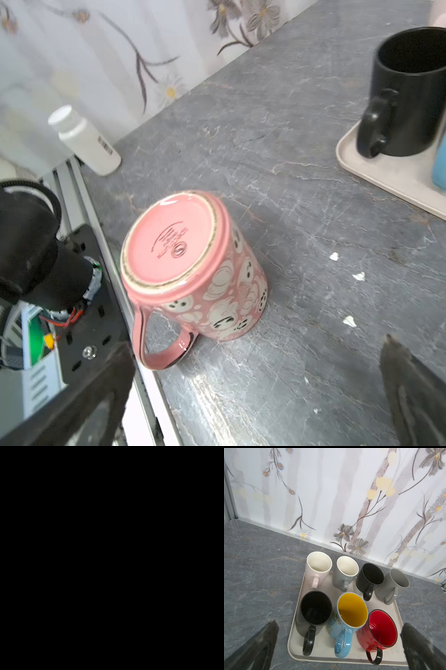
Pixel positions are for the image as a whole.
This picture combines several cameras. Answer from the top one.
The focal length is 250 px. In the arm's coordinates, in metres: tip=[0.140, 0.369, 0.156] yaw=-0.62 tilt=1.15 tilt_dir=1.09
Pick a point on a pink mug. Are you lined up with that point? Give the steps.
Pink mug: pixel (195, 266)
Going straight down, the gripper lands at: (305, 397)
Error right in the image ~ -0.046 m
Error up in the image ~ 0.056 m
Image right, in the arm's axes = (cos(yaw), sin(yaw)) = (cos(-0.62), sin(-0.62)) = (0.814, -0.581)
Image up, in the arm's axes = (-sin(yaw), cos(yaw)) = (0.581, 0.814)
Move = error right * image right + error up * image up = -0.046 * (0.814, -0.581) + 0.056 * (0.581, 0.814) = (-0.005, 0.072) m
Goal = tip + move = (0.140, 0.369) + (-0.005, 0.072) = (0.135, 0.441) m
Distance to move = sqrt((-0.005)**2 + 0.072**2) = 0.072 m
Lined up (within 0.02 m)? 0.072 >= 0.02, so no
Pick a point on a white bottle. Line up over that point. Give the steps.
White bottle: pixel (86, 140)
Going straight down, the gripper lands at: (305, 397)
Error right in the image ~ -0.306 m
Error up in the image ~ 0.321 m
Image right, in the arm's axes = (cos(yaw), sin(yaw)) = (cos(-0.62), sin(-0.62)) = (0.814, -0.581)
Image up, in the arm's axes = (-sin(yaw), cos(yaw)) = (0.581, 0.814)
Move = error right * image right + error up * image up = -0.306 * (0.814, -0.581) + 0.321 * (0.581, 0.814) = (-0.063, 0.439) m
Goal = tip + move = (0.140, 0.369) + (-0.063, 0.439) = (0.077, 0.808) m
Distance to move = sqrt((-0.063)**2 + 0.439**2) = 0.443 m
Lined up already (within 0.02 m)? 0.443 >= 0.02, so no
